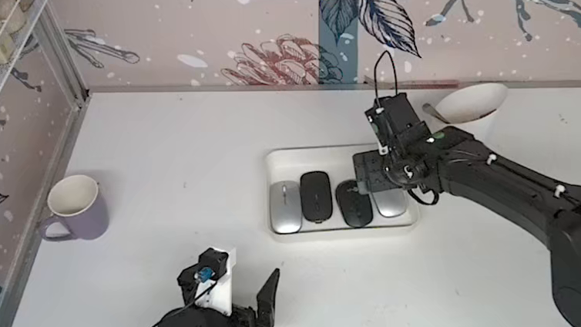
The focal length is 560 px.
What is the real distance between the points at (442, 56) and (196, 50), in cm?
53.6
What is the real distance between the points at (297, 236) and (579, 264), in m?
0.535
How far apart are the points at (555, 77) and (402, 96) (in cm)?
64.4
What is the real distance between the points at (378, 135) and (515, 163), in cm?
21.3
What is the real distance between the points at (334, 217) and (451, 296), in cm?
23.9
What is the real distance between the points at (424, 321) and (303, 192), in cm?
30.5
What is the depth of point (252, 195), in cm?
106.2
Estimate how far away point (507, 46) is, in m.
1.226
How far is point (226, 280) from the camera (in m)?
0.723
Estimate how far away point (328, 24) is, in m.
1.174
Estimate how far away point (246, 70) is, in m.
1.246
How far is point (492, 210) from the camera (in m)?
0.645
